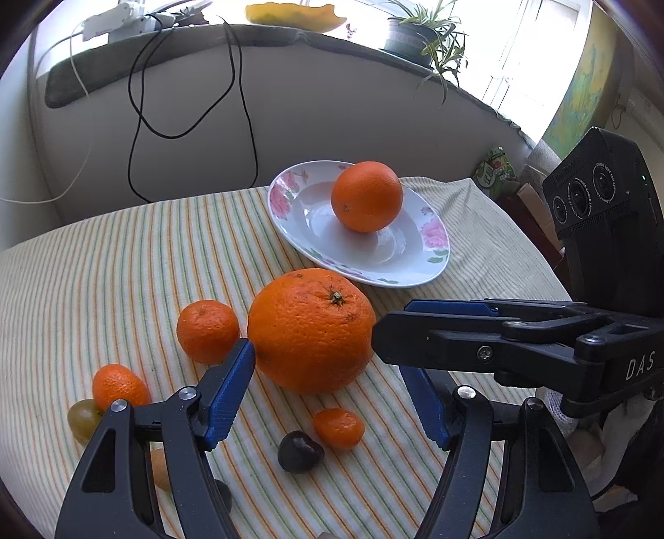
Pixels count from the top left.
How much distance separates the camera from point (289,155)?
0.462 m
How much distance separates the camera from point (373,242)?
0.245 m
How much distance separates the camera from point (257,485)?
0.102 m
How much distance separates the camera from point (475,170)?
0.755 m
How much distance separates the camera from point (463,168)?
0.726 m
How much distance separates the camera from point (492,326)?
0.067 m
